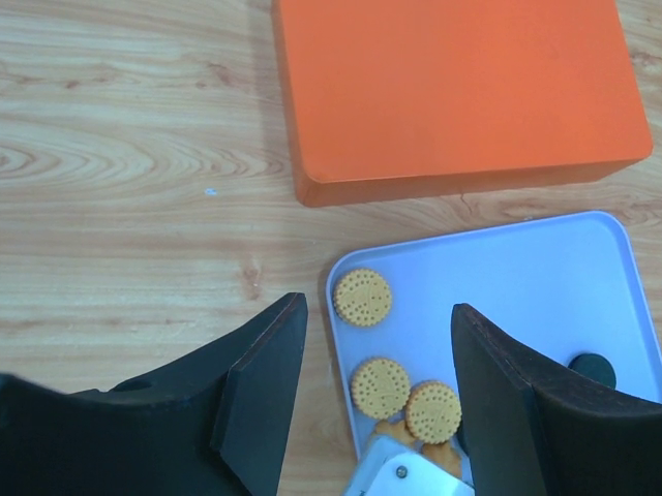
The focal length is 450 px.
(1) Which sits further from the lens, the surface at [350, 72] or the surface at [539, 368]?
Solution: surface at [350, 72]
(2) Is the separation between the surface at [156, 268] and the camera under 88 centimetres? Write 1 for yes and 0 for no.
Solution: 1
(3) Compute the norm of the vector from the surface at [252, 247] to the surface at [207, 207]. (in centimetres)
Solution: 4.9
